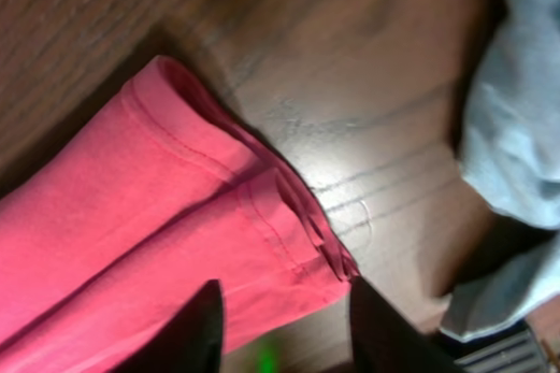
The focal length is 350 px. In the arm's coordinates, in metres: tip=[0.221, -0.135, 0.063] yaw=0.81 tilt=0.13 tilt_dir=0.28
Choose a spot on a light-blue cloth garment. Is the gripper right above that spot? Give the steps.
Light-blue cloth garment: pixel (546, 143)
Going straight down, the gripper lands at: (265, 173)
Gap right in the picture ≈ 0.096 m
Gap up in the picture ≈ 0.029 m
Picture right, in the arm's axes = (cos(yaw), sin(yaw)) = (cos(0.81), sin(0.81)) = (0.689, 0.724)
Picture up, in the arm's axes = (-sin(yaw), cos(yaw)) = (-0.724, 0.689)
Move = gap right × picture right + gap up × picture up = 0.096 × (0.689, 0.724) + 0.029 × (-0.724, 0.689) = (0.045, 0.089) m
New position = tip + move = (0.221, -0.135) + (0.045, 0.089) = (0.266, -0.046) m
Length of the move = √(0.045² + 0.089²) = 0.100 m
Lined up (within 0.02 m)? 0.100 ≥ 0.02, so no
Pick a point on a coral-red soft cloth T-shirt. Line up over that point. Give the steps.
Coral-red soft cloth T-shirt: pixel (166, 206)
Going straight down, the gripper lands at: (265, 173)
Gap right in the picture ≈ -0.045 m
Gap up in the picture ≈ -0.009 m
Picture right, in the arm's axes = (cos(yaw), sin(yaw)) = (cos(0.81), sin(0.81)) = (0.689, 0.724)
Picture up, in the arm's axes = (-sin(yaw), cos(yaw)) = (-0.724, 0.689)
Move = gap right × picture right + gap up × picture up = -0.045 × (0.689, 0.724) + (-0.009) × (-0.724, 0.689) = (-0.024, -0.039) m
New position = tip + move = (0.221, -0.135) + (-0.024, -0.039) = (0.197, -0.174) m
Length of the move = √((-0.024)² + (-0.039)²) = 0.046 m
Lined up to begin with (within 0.02 m)? 0.046 ≥ 0.02, so no
